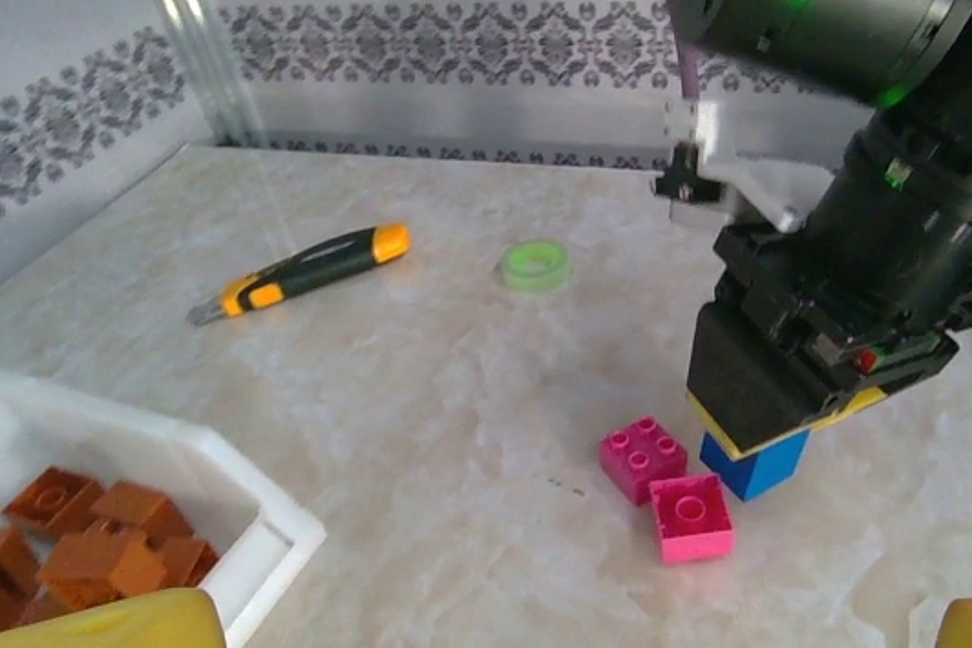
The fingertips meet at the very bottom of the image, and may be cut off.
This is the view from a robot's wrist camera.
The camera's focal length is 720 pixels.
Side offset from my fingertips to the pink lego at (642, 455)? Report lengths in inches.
Just about 1.2 inches right.

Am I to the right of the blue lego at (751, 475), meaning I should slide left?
no

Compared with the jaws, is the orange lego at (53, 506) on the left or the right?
The orange lego at (53, 506)? left.

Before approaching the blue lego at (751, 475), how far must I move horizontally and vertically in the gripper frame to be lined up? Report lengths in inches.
Go 3.0 inches right and 4.2 inches down.

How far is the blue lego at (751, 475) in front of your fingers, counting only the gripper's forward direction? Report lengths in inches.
That'd be 7.6 inches.

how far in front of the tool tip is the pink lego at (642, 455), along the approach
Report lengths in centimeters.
Around 22.0 centimeters to go.

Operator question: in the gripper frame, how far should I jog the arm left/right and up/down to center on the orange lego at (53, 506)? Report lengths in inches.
Go 10.0 inches left and 5.5 inches down.

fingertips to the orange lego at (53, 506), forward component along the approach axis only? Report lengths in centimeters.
The orange lego at (53, 506) is 21.1 centimeters ahead.

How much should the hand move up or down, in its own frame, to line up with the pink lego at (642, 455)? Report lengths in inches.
It's 4.5 inches down.

